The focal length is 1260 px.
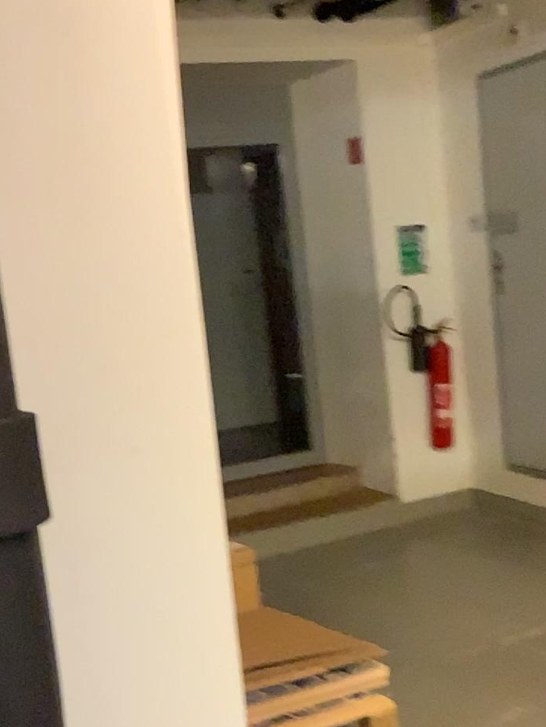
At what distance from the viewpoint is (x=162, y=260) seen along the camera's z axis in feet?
6.35

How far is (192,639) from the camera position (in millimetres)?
1985

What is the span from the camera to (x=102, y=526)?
6.41ft

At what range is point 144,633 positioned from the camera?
1979mm

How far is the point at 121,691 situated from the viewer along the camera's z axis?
1.99m

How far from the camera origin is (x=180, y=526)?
6.41 ft

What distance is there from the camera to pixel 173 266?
1.95 metres

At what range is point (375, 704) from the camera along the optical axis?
2973 millimetres

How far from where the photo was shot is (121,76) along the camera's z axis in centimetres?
188
